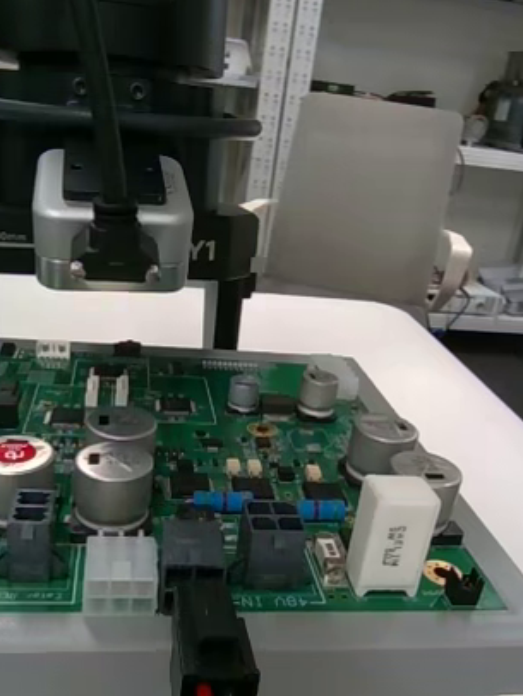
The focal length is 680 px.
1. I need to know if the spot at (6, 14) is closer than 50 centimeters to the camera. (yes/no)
Yes
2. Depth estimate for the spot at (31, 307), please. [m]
0.733 meters
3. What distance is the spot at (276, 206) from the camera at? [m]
1.770 meters
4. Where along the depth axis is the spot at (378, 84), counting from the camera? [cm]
286.4 centimeters
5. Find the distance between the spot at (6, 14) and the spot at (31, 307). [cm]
54.1 centimeters
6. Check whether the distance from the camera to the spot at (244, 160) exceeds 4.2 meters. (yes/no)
No
